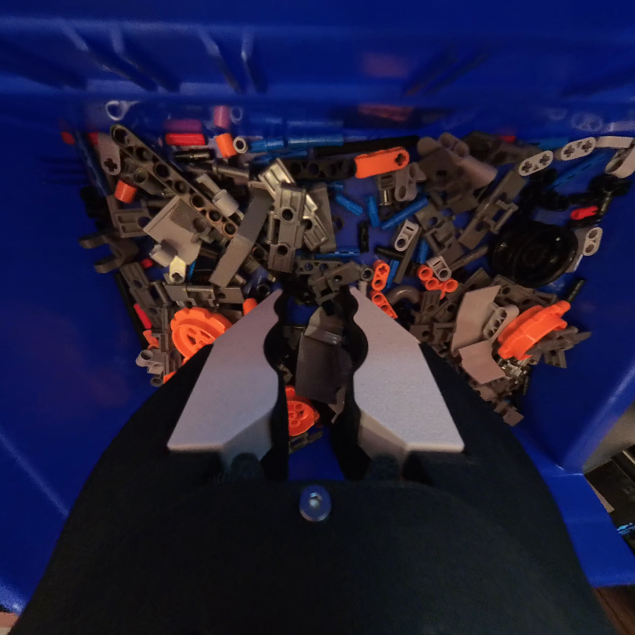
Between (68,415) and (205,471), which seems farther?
(68,415)

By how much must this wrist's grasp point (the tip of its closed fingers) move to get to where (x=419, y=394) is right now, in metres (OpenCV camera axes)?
(0.029, 0.037, -0.077)

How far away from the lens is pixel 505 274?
0.469 ft

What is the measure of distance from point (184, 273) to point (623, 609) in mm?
541

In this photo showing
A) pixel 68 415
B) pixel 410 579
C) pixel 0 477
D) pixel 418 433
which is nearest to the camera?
pixel 410 579

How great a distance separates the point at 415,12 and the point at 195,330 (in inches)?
5.34

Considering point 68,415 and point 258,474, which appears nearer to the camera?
point 258,474

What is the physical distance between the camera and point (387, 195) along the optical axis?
12.8 cm

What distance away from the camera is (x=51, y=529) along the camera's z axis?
0.107 m

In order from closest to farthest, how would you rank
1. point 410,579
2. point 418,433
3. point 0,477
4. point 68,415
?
point 410,579 < point 418,433 < point 0,477 < point 68,415

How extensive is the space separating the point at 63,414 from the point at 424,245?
0.184 meters

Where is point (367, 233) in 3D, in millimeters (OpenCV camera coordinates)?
(26, -43, 137)

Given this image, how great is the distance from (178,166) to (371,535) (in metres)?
0.145

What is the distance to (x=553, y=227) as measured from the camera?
0.400 feet

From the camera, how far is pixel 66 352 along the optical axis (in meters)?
0.113

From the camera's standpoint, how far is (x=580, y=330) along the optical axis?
0.158 metres

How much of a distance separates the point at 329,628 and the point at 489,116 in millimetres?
140

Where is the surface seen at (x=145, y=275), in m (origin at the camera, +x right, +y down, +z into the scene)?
(-0.089, -0.022, 0.137)

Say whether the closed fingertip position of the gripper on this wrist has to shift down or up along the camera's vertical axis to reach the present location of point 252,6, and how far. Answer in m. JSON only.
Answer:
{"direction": "up", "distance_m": 0.034}

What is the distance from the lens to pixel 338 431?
188 mm

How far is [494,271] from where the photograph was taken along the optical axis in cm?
15.5

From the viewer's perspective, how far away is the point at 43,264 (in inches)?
4.07

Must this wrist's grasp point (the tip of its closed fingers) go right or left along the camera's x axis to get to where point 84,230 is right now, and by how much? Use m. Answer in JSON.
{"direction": "left", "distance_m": 0.106}

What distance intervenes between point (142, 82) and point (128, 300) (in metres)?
0.108

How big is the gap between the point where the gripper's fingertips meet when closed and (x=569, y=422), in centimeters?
18.0

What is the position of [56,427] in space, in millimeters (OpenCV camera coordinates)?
(-107, 45, 109)

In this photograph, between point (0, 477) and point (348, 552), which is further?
point (0, 477)
